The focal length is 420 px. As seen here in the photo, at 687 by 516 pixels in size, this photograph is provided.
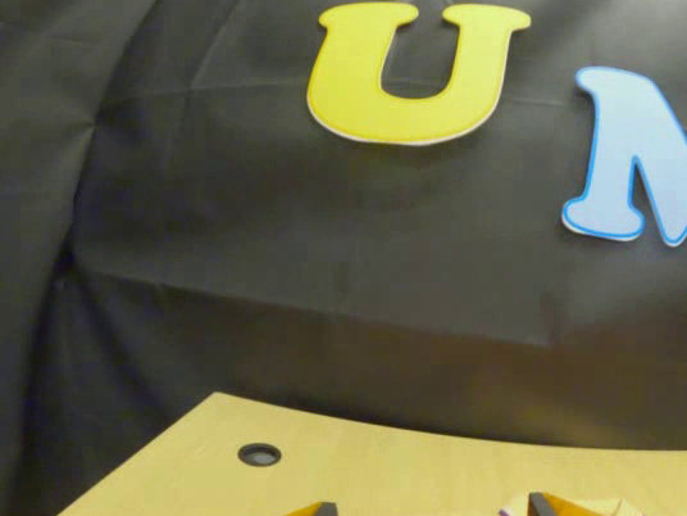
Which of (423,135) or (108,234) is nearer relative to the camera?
(423,135)

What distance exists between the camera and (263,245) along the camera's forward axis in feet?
2.141

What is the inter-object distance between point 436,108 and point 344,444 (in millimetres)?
591

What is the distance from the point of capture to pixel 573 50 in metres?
0.538

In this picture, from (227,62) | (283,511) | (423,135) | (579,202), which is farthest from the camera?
(227,62)

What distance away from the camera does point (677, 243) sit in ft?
1.567

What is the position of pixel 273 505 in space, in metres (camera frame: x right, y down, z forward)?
(-0.096, 0.308, 0.383)

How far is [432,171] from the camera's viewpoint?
58.9 cm

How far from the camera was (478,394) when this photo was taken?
1.828 feet

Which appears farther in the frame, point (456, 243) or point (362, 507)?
point (456, 243)

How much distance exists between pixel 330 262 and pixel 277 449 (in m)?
0.318

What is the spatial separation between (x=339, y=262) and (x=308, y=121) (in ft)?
0.894

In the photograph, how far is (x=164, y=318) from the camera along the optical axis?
704mm

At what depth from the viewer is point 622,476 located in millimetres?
406

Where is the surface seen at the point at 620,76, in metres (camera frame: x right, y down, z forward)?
(0.422, -0.373, 0.505)

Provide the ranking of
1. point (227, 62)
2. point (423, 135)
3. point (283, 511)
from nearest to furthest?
1. point (283, 511)
2. point (423, 135)
3. point (227, 62)

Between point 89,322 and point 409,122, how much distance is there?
2.519 feet

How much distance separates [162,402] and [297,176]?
54.3cm

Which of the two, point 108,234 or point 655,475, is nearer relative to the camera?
point 655,475

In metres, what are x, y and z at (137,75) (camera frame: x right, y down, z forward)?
(-0.489, -0.487, 0.763)

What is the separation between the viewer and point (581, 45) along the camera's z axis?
1.752 feet

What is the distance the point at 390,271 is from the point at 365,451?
296mm

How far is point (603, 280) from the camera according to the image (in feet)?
1.680
